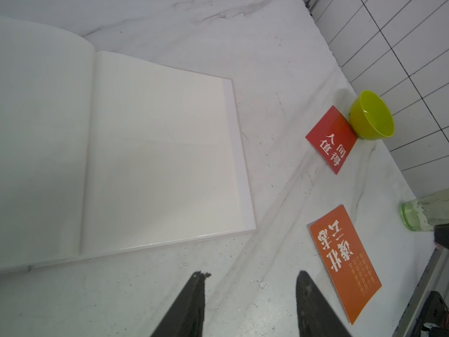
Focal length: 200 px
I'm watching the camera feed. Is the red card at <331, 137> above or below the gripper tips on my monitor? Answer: The red card at <331, 137> appears above the gripper tips in the image.
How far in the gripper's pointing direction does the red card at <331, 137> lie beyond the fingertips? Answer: 13.2 in or so.
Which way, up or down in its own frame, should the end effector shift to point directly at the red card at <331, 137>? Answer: Move down.
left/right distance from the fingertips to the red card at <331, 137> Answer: My estimate is 7.0 in right.
